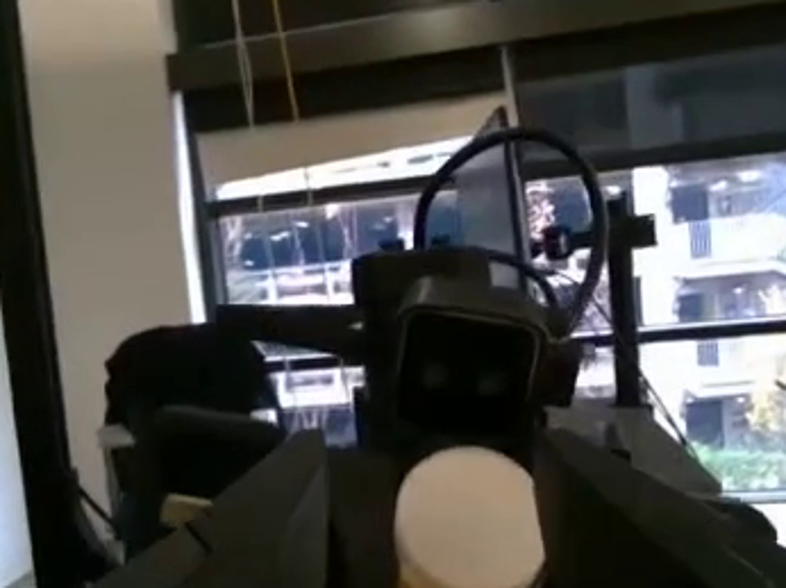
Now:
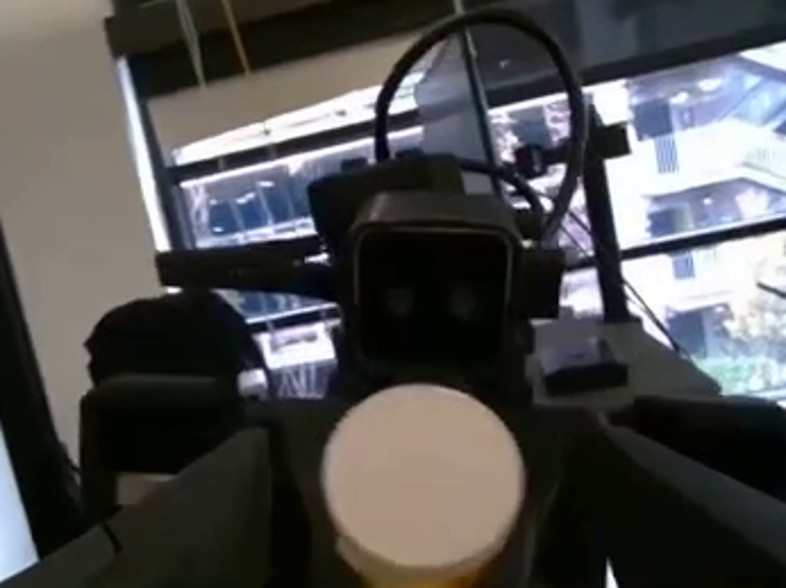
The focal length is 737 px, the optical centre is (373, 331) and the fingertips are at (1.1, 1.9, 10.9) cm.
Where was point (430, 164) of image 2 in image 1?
[463, 255]
